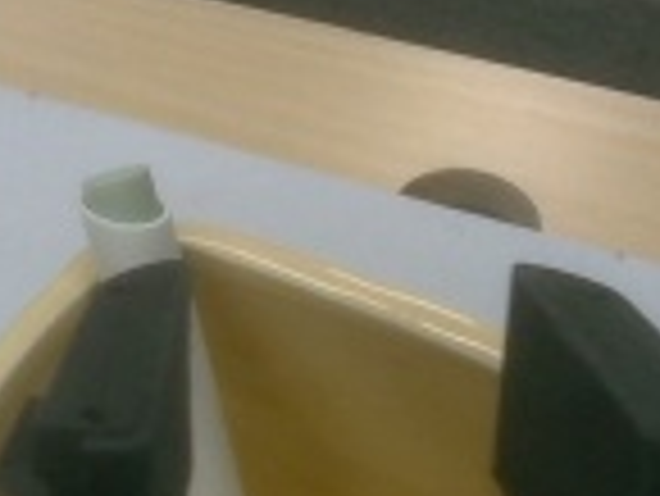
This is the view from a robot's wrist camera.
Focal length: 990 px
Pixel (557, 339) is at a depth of 3.4 inches.
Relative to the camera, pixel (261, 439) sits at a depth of 7.0 inches.
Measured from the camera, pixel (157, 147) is 12.7 inches away.
